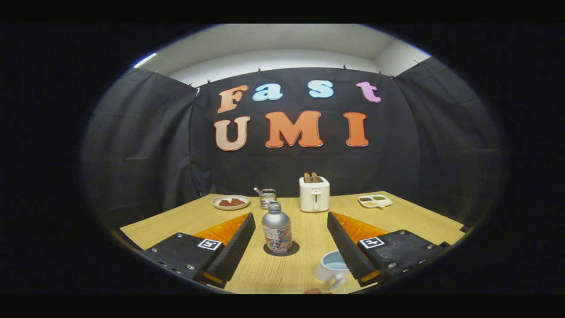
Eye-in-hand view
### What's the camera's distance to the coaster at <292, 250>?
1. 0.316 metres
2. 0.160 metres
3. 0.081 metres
1. 0.316 metres

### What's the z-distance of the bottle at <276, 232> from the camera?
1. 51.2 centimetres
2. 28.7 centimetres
2. 28.7 centimetres

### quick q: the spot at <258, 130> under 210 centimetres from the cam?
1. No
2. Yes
2. Yes

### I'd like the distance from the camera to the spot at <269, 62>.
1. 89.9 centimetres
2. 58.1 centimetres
1. 89.9 centimetres

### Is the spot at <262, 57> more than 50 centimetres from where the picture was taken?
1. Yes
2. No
1. Yes

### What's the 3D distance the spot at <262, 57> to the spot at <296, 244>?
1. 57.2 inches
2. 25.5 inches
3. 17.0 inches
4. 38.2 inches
1. 57.2 inches

